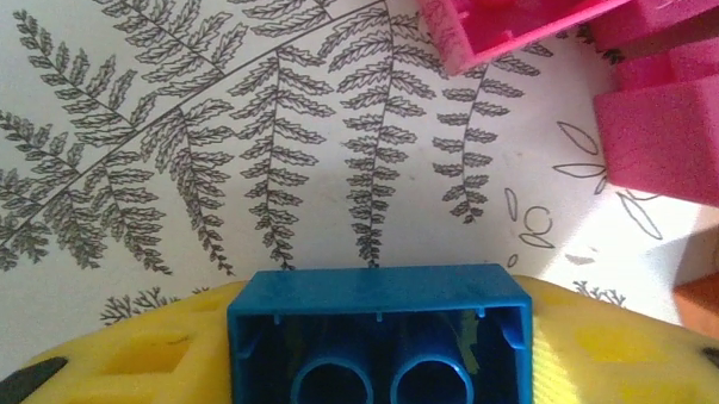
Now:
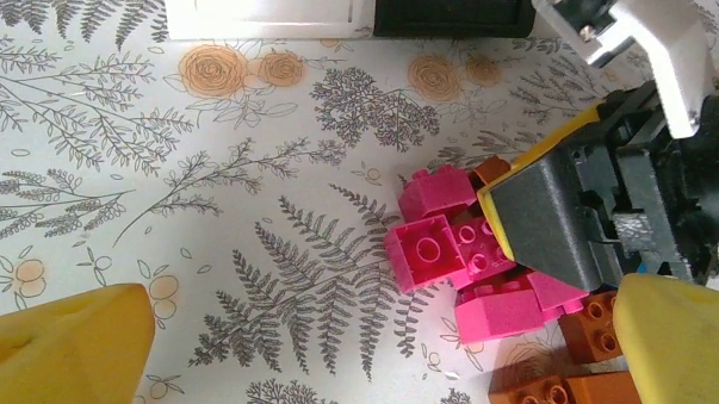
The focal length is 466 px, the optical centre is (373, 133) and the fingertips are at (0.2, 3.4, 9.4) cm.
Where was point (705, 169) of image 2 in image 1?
out of view
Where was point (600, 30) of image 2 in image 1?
out of view
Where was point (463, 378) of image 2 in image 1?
[609, 258]
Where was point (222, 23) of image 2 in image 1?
out of view
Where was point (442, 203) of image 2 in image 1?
out of view
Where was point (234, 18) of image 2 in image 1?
out of view
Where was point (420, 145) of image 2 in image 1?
out of view
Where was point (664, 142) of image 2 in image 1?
out of view
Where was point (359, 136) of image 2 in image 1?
out of view
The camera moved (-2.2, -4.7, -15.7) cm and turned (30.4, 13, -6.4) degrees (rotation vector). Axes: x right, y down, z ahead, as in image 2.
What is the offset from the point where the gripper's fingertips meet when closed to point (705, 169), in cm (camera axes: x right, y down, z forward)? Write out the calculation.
Match in image 1: out of view, so can't triangulate
Depth by eye ≈ 15.8 cm
Right of the camera ≈ 11.4 cm
Down from the camera ≈ 1.3 cm
From the fingertips = (right, down, depth) − fingertips = (11.4, 1.3, 15.8) − (0.2, 3.4, 9.4) = (11.2, -2.1, 6.4) cm
Between the fingers? no
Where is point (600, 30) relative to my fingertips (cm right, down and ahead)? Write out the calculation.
Match in image 1: out of view, so can't triangulate
Depth by eye ≈ 16.6 cm
Right of the camera = (x − centre x) × depth / focal length = (600 − 373) × 16.6 / 466 = 8.1 cm
Down from the camera = (y − centre y) × depth / focal length = (30 − 133) × 16.6 / 466 = -3.7 cm
From the fingertips = (right, down, depth) − fingertips = (8.1, -3.7, 16.6) − (0.2, 3.4, 9.4) = (7.9, -7.1, 7.2) cm
Between the fingers? no
